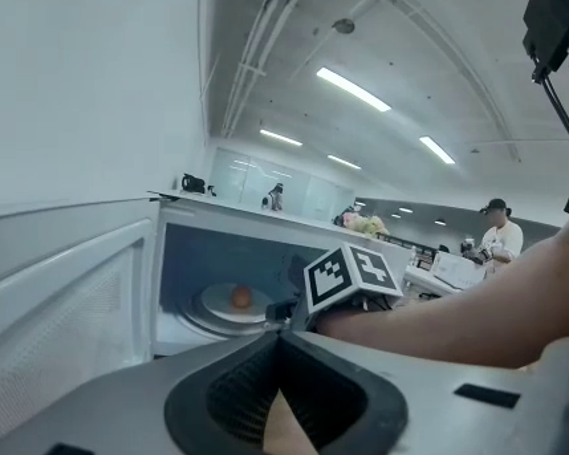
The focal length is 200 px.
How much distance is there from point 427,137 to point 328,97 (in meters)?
2.164

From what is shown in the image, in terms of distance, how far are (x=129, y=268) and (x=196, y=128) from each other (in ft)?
9.798

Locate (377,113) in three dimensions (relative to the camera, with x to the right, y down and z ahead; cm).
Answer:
(204.4, -251.1, 388.8)

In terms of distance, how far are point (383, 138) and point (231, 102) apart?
3.871 m

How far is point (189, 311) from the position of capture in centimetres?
32.7

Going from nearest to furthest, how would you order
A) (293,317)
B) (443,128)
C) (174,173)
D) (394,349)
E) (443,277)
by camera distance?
(394,349) → (293,317) → (443,277) → (174,173) → (443,128)

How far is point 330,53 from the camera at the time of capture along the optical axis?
262.5cm

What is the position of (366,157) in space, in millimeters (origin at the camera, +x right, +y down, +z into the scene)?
(2617, -2246, 5994)

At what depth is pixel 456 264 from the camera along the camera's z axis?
1407 mm

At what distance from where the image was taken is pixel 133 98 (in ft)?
1.973

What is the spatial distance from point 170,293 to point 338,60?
12.836 ft

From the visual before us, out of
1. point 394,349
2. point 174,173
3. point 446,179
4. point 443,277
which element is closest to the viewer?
point 394,349

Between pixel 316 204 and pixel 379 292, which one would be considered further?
pixel 316 204

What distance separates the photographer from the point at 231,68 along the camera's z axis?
126.63 inches

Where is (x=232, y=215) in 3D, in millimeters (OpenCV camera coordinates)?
(-66, -16, 250)

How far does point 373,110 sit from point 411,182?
3257 mm

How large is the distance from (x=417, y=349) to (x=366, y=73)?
4.085 m

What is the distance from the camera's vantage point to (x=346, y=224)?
0.694 m

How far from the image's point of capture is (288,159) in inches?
220.29

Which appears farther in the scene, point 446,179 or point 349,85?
point 446,179

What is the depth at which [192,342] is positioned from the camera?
26.0 centimetres

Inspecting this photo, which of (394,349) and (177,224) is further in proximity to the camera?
(177,224)

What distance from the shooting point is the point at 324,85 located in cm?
349.8
